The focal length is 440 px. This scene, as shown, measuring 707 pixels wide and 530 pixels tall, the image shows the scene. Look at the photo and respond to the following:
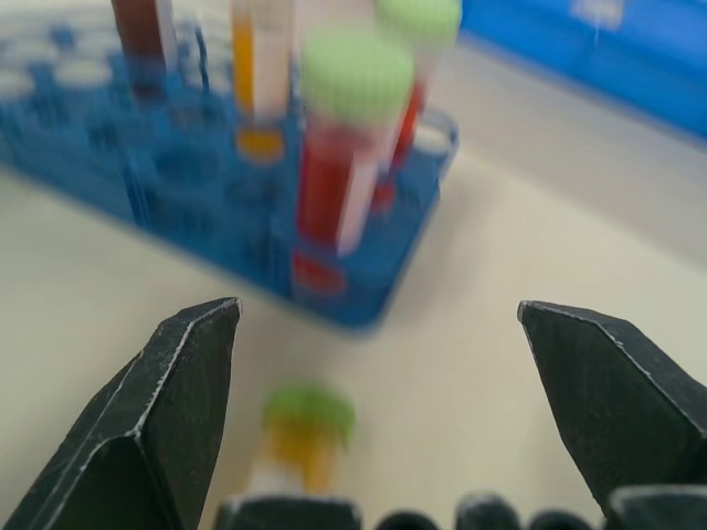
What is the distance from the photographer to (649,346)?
0.070m

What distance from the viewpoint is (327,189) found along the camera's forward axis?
6.07 inches

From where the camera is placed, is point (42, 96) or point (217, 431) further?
point (42, 96)

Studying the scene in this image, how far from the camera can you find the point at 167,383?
63 millimetres

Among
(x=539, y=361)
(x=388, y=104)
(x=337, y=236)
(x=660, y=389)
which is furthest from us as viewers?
(x=337, y=236)

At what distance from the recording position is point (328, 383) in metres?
0.178

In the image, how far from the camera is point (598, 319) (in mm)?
76

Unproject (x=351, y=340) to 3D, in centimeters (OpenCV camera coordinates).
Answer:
(0.2, 3.4, 19.5)

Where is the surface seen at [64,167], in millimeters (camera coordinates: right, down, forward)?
(-134, -47, 202)

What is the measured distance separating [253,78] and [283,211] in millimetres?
71

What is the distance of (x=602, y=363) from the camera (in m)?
0.073

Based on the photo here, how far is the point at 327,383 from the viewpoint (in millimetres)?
178

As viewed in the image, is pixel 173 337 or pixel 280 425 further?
pixel 280 425

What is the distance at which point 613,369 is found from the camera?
7.0 centimetres

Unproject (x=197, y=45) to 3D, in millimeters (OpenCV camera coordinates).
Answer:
(-89, -130, 253)

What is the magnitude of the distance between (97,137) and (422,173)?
0.154 m

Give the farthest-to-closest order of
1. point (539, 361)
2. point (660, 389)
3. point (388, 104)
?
1. point (388, 104)
2. point (539, 361)
3. point (660, 389)

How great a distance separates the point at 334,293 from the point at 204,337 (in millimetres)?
119

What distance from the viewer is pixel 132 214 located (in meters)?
0.209

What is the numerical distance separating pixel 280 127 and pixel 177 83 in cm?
6.4

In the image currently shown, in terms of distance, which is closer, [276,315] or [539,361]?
[539,361]

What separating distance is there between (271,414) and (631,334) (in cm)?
11.4

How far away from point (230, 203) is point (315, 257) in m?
0.044
